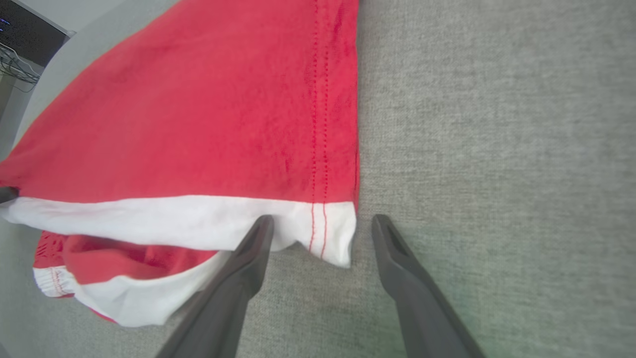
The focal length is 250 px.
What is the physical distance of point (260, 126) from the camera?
0.374ft

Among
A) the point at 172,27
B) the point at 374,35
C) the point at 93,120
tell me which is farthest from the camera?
the point at 93,120

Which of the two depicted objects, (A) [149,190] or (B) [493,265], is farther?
(A) [149,190]

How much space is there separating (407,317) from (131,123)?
17.3cm

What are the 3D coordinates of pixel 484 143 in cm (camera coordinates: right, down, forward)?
(5.9, -2.0, 8.7)

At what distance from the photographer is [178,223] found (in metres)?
0.114

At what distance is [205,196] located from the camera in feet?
0.377

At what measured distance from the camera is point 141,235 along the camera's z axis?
0.119 m

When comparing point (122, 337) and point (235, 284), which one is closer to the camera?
point (235, 284)

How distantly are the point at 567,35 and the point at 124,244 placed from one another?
21.4 centimetres

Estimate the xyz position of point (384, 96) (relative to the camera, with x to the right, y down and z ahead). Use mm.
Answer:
(29, -44, 105)

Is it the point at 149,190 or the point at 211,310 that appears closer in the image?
the point at 211,310

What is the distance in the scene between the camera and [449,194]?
0.288ft

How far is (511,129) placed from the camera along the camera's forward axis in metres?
0.084

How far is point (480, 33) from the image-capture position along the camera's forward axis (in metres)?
0.096

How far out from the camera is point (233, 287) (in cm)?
7.1

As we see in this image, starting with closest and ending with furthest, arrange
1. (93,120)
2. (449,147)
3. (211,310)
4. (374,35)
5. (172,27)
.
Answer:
1. (211,310)
2. (449,147)
3. (374,35)
4. (172,27)
5. (93,120)

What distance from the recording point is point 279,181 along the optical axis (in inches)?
4.22

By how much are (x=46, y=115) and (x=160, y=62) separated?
0.113m

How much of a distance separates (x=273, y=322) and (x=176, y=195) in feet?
0.251

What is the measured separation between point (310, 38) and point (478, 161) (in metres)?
0.090

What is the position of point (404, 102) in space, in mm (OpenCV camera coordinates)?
(36, -40, 101)

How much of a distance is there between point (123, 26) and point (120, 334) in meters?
0.305
